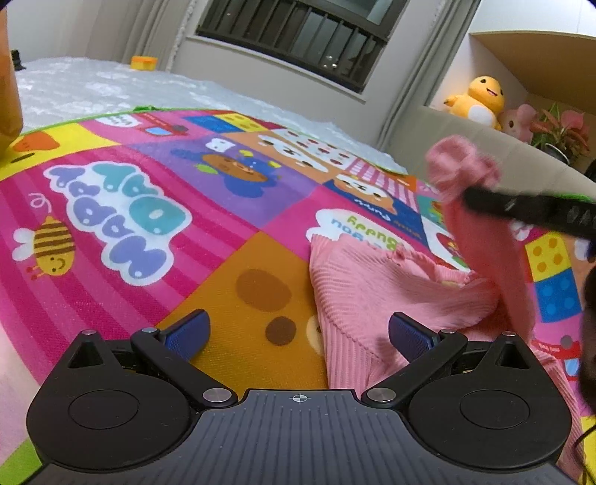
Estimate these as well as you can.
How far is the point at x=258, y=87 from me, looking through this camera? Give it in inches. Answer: 71.3 inches
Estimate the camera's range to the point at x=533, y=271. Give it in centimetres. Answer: 43.1 centimetres
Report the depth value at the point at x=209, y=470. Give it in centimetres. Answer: 3.7 centimetres
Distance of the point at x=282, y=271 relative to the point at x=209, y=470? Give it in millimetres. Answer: 168 millimetres
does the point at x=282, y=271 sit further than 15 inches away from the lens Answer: no
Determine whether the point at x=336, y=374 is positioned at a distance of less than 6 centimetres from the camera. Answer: no
